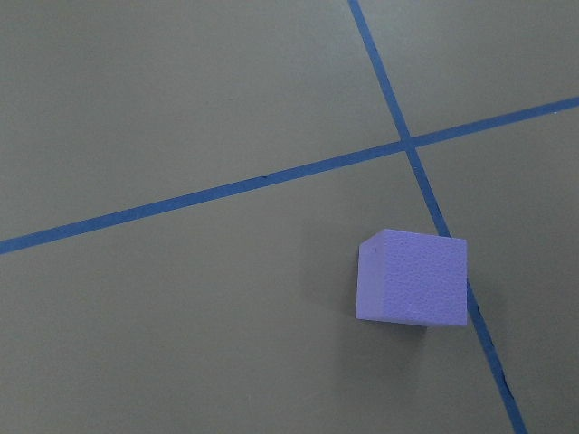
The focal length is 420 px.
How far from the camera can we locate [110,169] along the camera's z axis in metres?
0.34

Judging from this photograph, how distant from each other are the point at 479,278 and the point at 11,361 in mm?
372

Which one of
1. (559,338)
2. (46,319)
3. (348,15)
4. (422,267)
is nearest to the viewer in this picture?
(422,267)

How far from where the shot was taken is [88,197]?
337 millimetres

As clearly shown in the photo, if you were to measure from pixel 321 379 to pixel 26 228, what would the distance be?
0.26 m

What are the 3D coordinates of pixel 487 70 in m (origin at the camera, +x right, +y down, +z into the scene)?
(0.193, -0.145, 0.410)

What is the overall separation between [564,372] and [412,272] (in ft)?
0.59

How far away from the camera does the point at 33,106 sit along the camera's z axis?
1.146 feet

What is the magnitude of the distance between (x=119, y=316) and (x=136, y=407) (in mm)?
66

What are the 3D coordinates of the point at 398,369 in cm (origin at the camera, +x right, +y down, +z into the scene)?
(8.7, 12.0, 33.3)

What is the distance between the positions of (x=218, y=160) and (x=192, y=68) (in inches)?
3.56

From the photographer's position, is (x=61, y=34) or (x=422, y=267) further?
(x=61, y=34)

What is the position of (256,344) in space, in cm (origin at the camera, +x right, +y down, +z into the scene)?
(-2.5, 9.8, 32.5)

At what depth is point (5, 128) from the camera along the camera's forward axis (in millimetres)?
342

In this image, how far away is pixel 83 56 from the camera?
1.198ft

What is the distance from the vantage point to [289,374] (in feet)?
1.06

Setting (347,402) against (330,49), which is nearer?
(347,402)

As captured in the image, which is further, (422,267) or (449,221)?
(449,221)

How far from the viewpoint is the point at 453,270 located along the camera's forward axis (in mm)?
293

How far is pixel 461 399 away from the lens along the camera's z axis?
33.3 cm

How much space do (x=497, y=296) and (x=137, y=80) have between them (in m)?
0.36

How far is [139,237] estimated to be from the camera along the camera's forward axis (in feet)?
1.10

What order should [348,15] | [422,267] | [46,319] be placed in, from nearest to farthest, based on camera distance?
[422,267] < [46,319] < [348,15]
